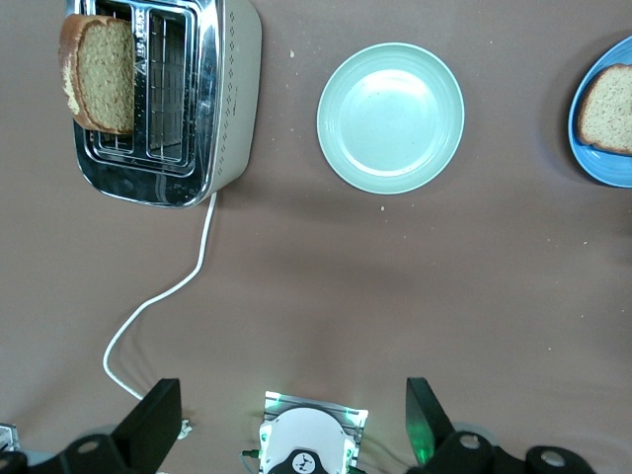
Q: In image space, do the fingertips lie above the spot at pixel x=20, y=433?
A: yes
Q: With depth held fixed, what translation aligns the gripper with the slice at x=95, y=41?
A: left 19.1 cm, up 22.5 cm
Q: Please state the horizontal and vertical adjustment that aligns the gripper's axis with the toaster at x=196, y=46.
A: left 10.7 cm, up 22.8 cm
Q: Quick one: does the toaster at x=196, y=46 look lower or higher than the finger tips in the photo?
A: higher
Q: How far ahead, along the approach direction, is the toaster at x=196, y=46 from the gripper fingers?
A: 21.6 cm
